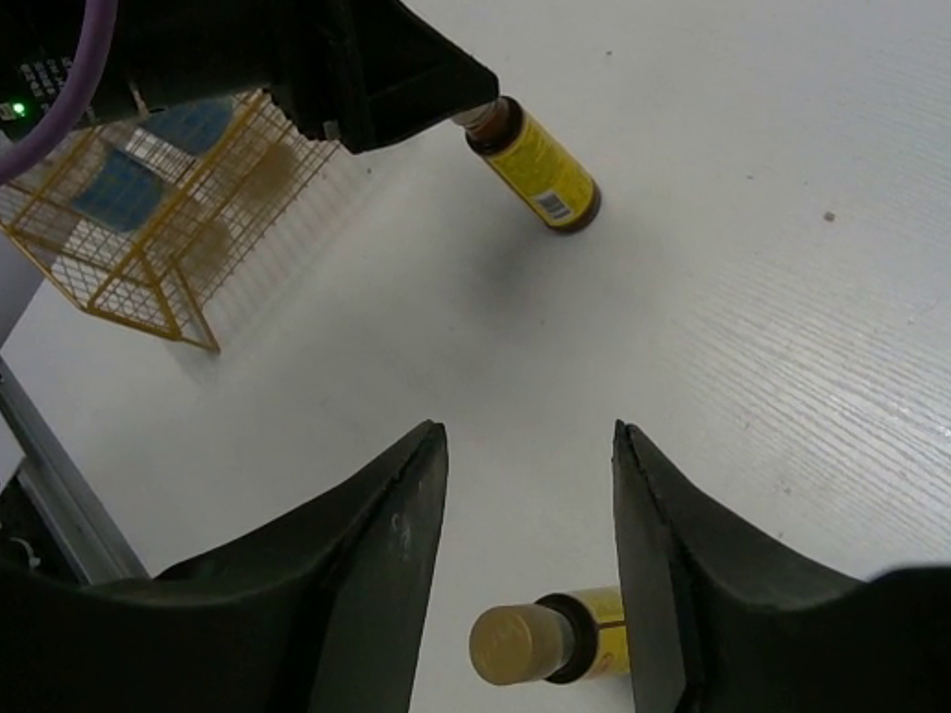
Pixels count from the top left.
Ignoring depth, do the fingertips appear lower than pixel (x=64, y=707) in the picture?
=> no
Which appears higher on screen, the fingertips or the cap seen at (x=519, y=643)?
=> the fingertips
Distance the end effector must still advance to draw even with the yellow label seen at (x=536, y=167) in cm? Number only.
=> 27
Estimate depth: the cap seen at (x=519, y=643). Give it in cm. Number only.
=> 27
